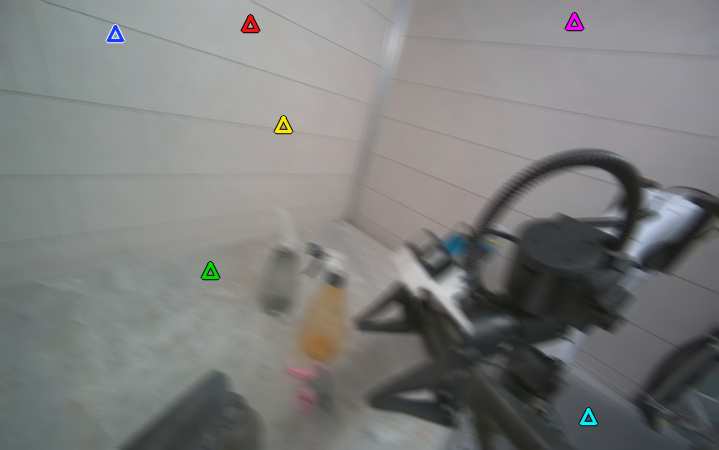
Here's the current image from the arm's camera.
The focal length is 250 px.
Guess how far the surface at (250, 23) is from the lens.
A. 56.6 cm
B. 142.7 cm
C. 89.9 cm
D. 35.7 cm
A
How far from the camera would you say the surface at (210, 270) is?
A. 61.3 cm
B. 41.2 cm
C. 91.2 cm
A
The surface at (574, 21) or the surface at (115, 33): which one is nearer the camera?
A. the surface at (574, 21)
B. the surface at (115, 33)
B
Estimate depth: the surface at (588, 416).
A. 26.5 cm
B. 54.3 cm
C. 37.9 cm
B
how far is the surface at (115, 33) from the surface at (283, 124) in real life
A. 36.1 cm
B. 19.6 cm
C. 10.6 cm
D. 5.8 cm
A
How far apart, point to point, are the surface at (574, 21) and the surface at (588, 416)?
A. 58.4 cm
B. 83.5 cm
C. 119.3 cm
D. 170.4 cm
B
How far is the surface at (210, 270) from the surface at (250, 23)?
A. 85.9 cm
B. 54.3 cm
B
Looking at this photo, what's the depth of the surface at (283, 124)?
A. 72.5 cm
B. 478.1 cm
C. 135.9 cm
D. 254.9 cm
A
